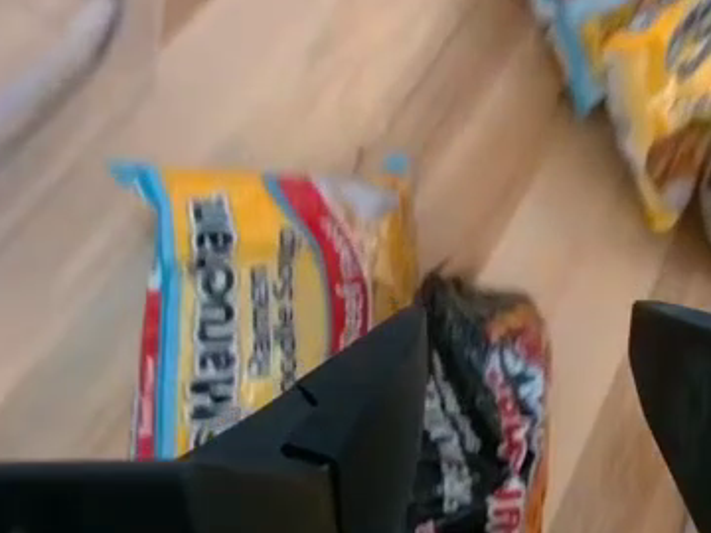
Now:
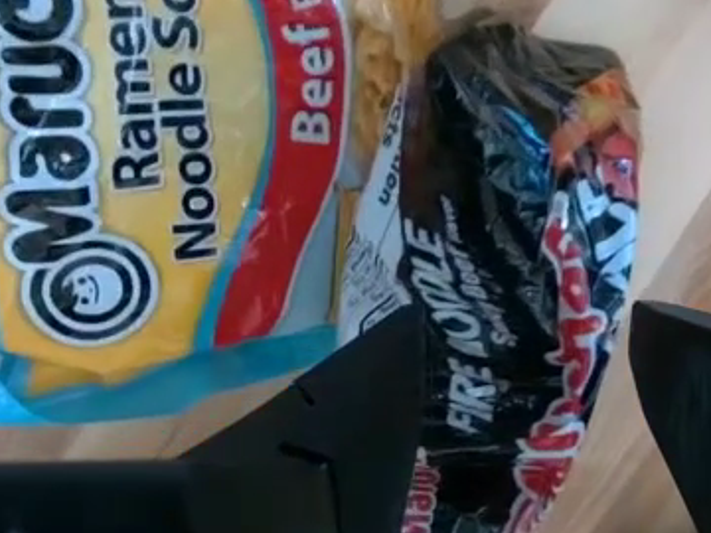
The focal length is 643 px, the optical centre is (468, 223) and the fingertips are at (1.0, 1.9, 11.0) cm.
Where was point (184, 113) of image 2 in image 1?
[284, 334]
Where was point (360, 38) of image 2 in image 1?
[377, 289]
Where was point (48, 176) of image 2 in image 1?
[213, 371]
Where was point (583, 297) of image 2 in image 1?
[513, 411]
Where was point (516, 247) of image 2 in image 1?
[476, 386]
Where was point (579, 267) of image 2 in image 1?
[509, 394]
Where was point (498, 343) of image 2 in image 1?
[470, 449]
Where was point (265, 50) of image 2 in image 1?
[327, 298]
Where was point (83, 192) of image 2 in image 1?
[231, 380]
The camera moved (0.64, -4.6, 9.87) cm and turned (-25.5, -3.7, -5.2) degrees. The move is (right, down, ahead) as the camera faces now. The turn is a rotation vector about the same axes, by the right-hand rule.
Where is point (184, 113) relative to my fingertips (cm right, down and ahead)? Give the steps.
In image 1: (284, 334)
Lens distortion: small
With the camera's turn undone = (284, 334) rotated by (25.5, 3.7, 5.2) degrees = (328, 27)
Parallax in x = 328 - 184 = 144 px
Pixels from centre = 328 - 468 = -140 px
Depth = (focal length * move right - pixels from centre * move ahead) / parallax = (643 * 0.64 - (-140) * 9.87) / 144 = (411.52 - (-1381.8)) / 144 = 1793.32 / 144 = 12.5 cm
Right of the camera = (x - centre x) * depth / focal length = (184 - 468) * 12.5 / 643 = -5.5 cm
Down from the camera = (y - centre y) * depth / focal length = (113 - 223) * 12.5 / 643 = -2.1 cm
From the fingertips = (right, down, depth) - fingertips = (-5.5, -2.1, 12.5) - (1.0, 1.9, 11.0) = (-6.5, -4.0, 1.5) cm
Between the fingers? no
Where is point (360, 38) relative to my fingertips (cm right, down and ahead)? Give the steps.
In image 1: (377, 289)
Lens distortion: small
With the camera's turn undone = (377, 289) rotated by (25.5, 3.7, 5.2) degrees = (423, -13)
Parallax in x = 423 - 360 = 63 px
Pixels from centre = 423 - 468 = -45 px
Depth = (focal length * move right - pixels from centre * move ahead) / parallax = (643 * 0.64 - (-45) * 9.87) / 63 = (411.52 - (-444.15)) / 63 = 855.67 / 63 = 13.6 cm
Right of the camera = (x - centre x) * depth / focal length = (360 - 468) * 13.6 / 643 = -2.3 cm
Down from the camera = (y - centre y) * depth / focal length = (38 - 223) * 13.6 / 643 = -3.9 cm
From the fingertips = (right, down, depth) - fingertips = (-2.3, -3.9, 13.6) - (1.0, 1.9, 11.0) = (-3.3, -5.8, 2.6) cm
Between the fingers? no
